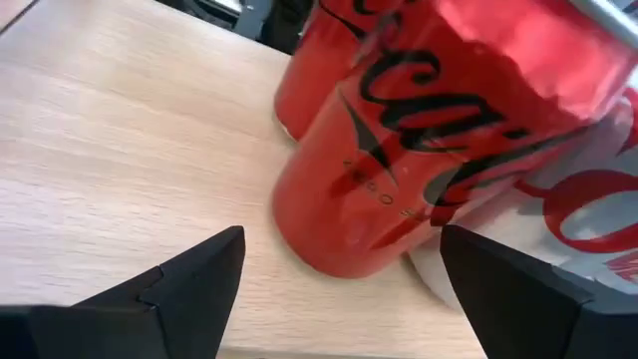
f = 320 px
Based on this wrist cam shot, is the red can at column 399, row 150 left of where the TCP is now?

No.

